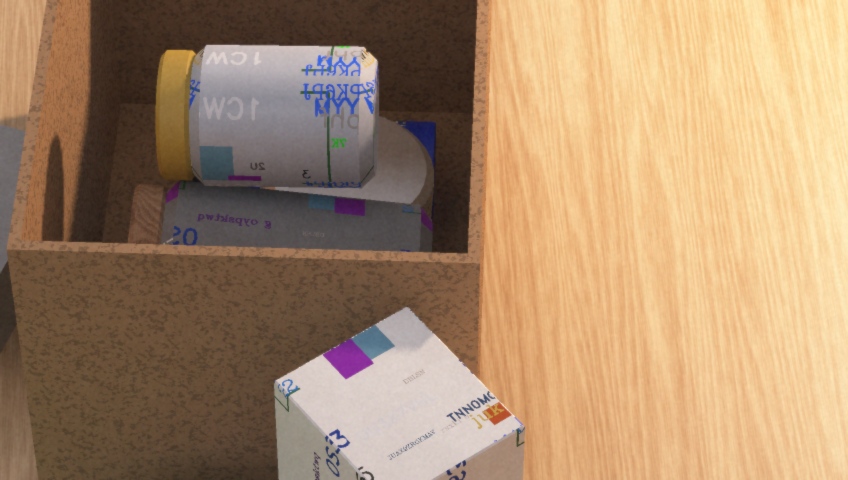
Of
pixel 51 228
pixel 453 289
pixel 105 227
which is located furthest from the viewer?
pixel 105 227

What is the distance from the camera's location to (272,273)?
1.417 m

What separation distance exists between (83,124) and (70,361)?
18.5cm

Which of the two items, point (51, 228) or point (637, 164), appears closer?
point (51, 228)

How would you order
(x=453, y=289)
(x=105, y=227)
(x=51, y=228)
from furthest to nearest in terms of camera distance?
(x=105, y=227) → (x=51, y=228) → (x=453, y=289)

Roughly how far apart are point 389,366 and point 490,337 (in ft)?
0.922

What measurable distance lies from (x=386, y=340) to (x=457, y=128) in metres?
0.374

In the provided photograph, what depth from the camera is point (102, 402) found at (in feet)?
4.878

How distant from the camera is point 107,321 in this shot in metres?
1.445

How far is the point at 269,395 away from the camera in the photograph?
147.9 centimetres

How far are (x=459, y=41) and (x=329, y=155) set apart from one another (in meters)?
0.249

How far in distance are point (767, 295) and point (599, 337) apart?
9.0 cm

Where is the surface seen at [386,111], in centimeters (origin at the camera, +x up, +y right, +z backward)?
(6.8, -2.0, -176.6)

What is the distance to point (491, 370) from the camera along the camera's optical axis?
165.2cm

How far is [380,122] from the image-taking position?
5.414ft

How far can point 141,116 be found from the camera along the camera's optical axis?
1.763 m

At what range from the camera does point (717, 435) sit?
1.626 metres

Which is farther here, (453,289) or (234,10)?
(234,10)

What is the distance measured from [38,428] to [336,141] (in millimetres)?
186

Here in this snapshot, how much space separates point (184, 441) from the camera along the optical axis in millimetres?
1506

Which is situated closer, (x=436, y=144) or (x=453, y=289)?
(x=453, y=289)

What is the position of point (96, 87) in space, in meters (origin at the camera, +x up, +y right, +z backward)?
(0.076, -0.163, -1.662)

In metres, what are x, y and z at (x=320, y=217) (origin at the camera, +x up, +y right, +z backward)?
(0.010, -0.047, -1.511)
